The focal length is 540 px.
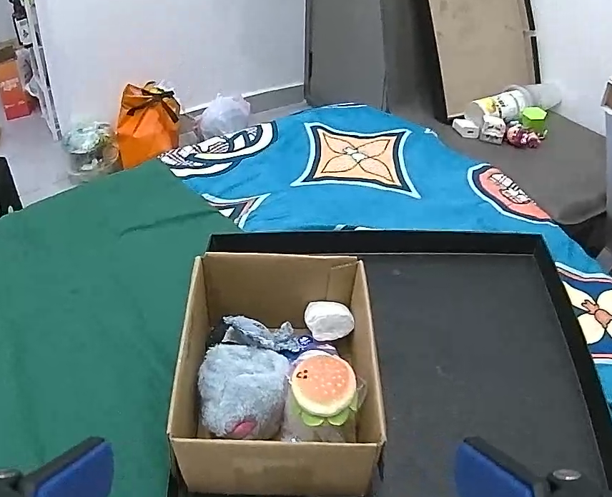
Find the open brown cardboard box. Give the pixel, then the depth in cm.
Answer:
(274, 468), 34.9 cm

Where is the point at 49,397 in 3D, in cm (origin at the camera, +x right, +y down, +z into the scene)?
(-25.7, 14.4, 47.4)

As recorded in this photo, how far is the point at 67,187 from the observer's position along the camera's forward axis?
1.542m

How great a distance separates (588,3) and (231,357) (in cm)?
104.6

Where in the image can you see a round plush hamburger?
(324, 390)

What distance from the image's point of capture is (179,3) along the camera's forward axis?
5.153 ft

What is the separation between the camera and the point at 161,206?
2.357 ft

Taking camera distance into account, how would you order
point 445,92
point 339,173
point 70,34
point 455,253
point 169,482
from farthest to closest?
1. point 70,34
2. point 445,92
3. point 339,173
4. point 455,253
5. point 169,482

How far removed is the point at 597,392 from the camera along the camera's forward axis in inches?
17.93

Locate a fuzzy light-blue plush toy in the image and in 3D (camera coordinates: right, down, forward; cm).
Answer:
[239,390], at (-5.1, 10.7, 39.1)

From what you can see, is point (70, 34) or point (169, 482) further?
point (70, 34)

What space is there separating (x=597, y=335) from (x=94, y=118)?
1.610 m

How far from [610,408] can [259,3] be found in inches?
65.79

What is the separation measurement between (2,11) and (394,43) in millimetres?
2138

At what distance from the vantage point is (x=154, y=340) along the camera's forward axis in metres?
0.537

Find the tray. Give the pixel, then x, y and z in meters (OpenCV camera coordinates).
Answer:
(478, 354), at (0.177, 0.105, 0.515)

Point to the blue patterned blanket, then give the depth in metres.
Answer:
(364, 161), 0.804 metres

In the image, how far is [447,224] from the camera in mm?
688

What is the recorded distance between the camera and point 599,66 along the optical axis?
97.8 cm

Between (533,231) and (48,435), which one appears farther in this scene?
(533,231)

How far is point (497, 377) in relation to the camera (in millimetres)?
494

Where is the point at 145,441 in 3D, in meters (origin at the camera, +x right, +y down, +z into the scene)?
(-0.145, 0.172, 0.441)
